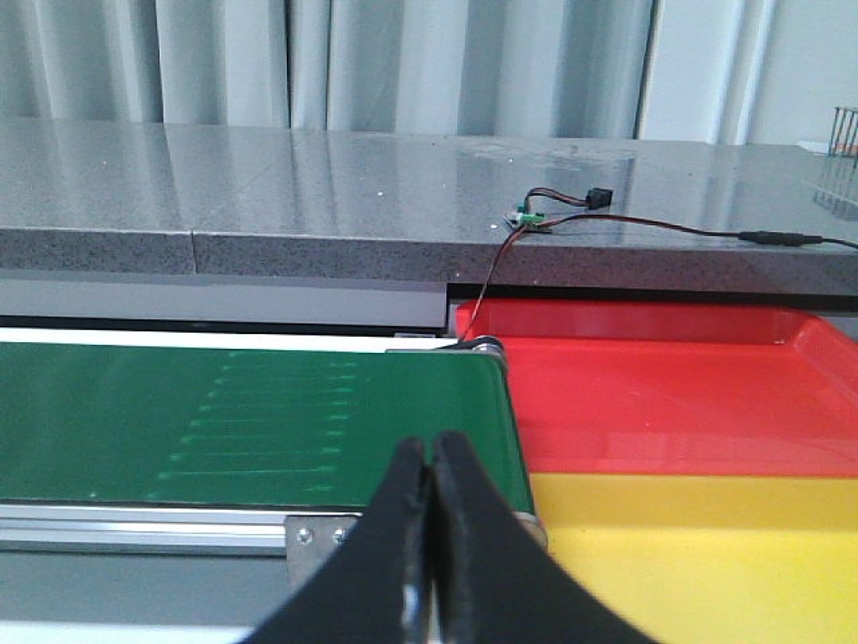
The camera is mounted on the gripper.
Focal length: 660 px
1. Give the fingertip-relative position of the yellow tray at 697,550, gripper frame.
right by 14.4 cm, down by 18.1 cm and forward by 19.6 cm
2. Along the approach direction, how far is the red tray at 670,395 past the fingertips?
roughly 36.4 cm
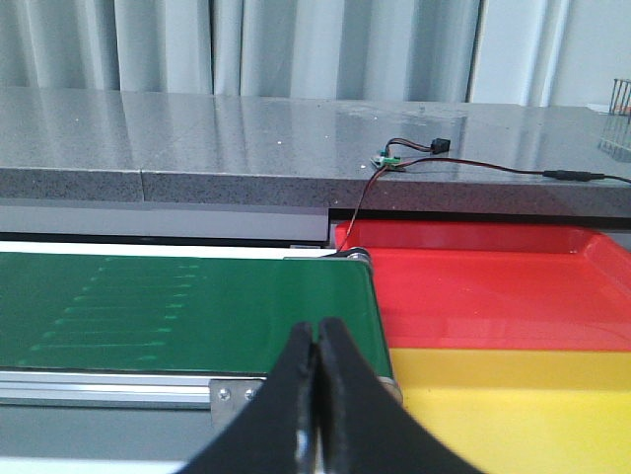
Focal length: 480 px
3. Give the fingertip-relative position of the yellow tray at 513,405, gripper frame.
right by 14.4 cm, down by 18.1 cm and forward by 19.7 cm
